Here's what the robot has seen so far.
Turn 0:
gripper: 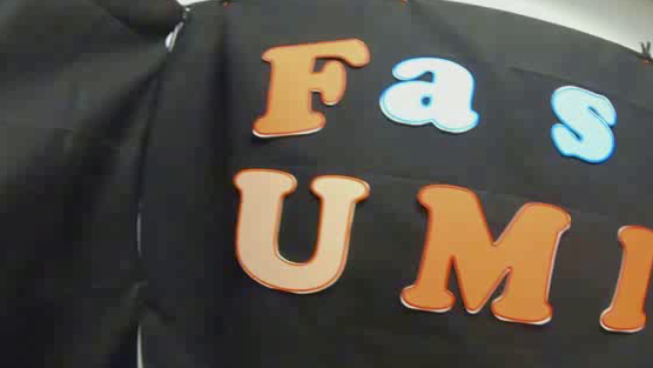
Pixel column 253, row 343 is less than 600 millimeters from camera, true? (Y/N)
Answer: N
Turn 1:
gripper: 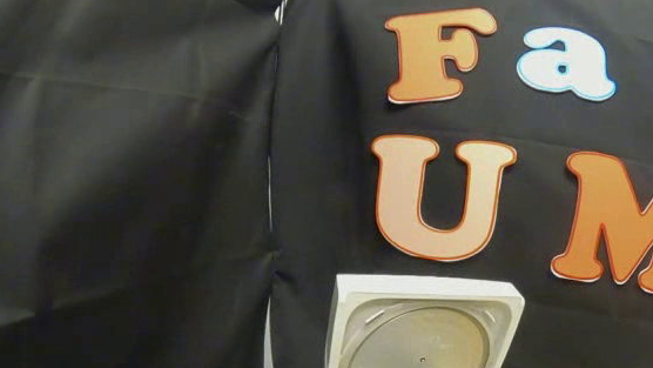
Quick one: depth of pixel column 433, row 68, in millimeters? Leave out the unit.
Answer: 854
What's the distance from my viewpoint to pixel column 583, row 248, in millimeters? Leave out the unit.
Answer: 640
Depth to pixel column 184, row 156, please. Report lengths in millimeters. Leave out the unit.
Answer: 740
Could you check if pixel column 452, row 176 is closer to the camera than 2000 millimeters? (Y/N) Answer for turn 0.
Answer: Y
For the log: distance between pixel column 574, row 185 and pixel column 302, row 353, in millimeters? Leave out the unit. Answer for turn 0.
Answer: 805
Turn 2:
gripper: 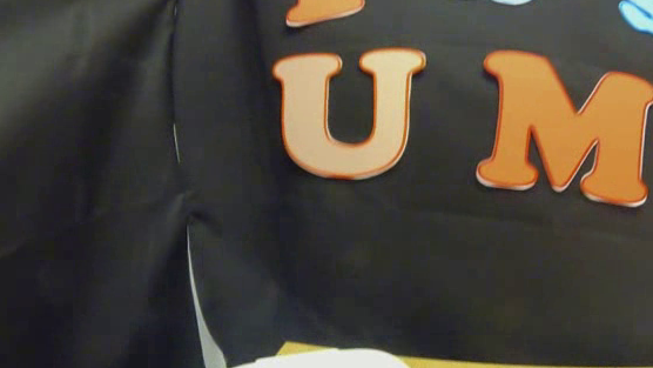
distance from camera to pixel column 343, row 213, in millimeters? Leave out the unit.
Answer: 731
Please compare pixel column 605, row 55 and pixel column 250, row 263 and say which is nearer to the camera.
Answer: pixel column 605, row 55
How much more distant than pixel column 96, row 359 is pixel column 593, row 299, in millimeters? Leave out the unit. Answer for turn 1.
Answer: 121
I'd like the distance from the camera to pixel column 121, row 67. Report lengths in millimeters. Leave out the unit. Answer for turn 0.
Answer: 845
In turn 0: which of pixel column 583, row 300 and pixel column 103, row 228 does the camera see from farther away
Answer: pixel column 103, row 228
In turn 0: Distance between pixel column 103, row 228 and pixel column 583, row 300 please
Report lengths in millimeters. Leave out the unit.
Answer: 1172
